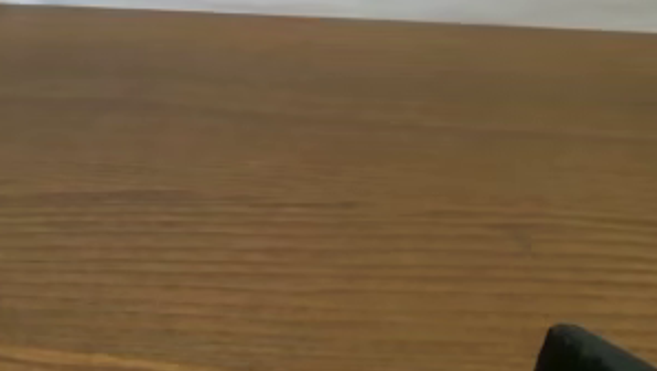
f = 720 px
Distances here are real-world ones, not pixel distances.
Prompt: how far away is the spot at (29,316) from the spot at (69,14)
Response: 34.9 cm

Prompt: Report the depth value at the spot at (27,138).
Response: 43.3 cm

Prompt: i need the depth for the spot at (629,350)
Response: 35.9 cm

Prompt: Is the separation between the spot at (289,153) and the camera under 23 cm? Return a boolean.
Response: false

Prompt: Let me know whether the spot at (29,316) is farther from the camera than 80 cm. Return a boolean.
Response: false

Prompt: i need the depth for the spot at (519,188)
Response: 45.1 cm

